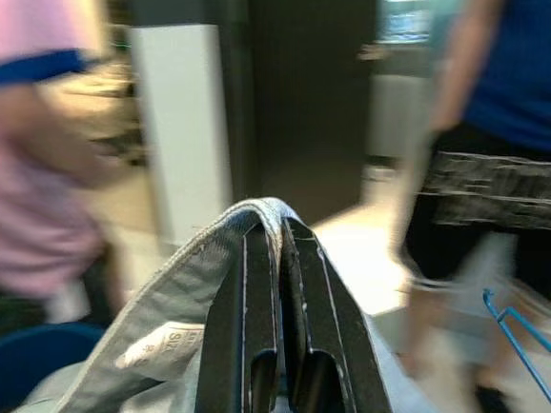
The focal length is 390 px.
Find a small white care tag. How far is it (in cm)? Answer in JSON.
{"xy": [164, 353], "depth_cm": 11.1}
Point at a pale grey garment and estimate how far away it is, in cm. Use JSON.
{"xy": [181, 293], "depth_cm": 10.7}
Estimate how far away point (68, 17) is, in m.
0.494
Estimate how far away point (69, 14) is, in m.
0.495
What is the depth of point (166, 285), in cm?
10.8
